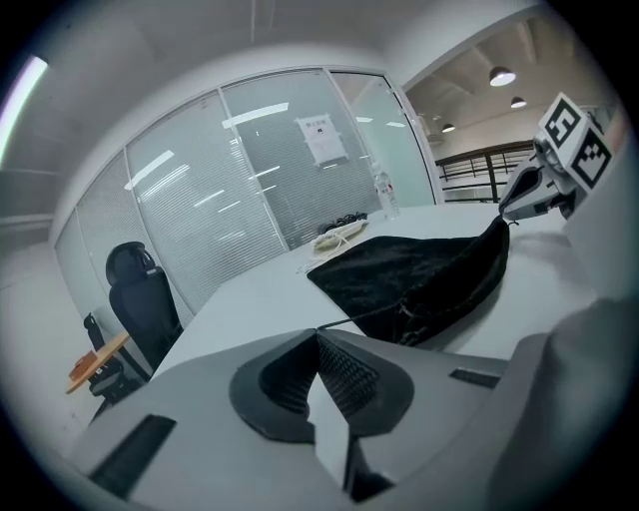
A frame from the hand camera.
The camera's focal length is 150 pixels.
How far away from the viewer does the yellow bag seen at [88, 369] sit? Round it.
I can't see the yellow bag here.
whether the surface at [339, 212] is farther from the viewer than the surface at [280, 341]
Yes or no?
Yes.
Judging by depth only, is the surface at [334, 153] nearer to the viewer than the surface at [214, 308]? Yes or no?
No.
